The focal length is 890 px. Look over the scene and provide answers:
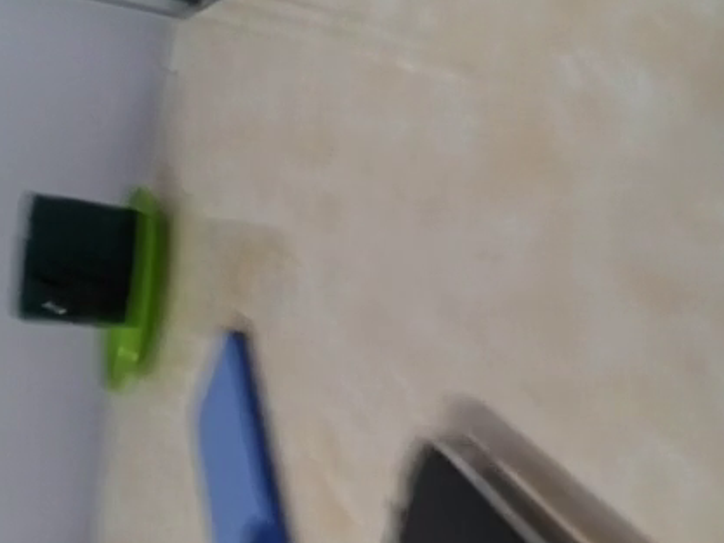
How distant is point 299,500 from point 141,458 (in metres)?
0.298

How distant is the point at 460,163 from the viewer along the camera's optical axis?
250 mm

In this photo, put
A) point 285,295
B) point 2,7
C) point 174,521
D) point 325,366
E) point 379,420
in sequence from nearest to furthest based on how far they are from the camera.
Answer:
point 379,420
point 325,366
point 285,295
point 174,521
point 2,7

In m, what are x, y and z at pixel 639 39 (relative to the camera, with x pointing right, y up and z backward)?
(0.061, 0.052, -0.186)

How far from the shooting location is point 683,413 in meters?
0.160

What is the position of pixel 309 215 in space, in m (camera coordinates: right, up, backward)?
(-0.021, 0.022, -0.355)

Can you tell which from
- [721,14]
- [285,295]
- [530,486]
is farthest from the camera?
[285,295]

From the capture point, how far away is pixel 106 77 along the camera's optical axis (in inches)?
27.99

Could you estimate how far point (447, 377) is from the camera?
0.241 meters

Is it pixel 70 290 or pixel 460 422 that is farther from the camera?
pixel 70 290

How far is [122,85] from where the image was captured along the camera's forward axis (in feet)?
2.355

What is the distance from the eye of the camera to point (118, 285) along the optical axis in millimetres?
586

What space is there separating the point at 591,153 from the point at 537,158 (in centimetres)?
2.1

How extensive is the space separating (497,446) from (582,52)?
9.8 centimetres

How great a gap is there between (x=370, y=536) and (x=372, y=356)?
57mm

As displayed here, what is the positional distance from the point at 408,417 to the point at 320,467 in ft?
0.219

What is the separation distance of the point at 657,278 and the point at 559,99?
0.059 metres

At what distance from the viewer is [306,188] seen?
0.361m

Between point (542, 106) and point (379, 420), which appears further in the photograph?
point (379, 420)

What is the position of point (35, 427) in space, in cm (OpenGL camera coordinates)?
(-27.8, -13.0, -72.5)

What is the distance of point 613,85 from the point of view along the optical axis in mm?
193

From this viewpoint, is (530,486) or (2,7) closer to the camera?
(530,486)

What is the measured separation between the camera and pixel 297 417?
1.105ft
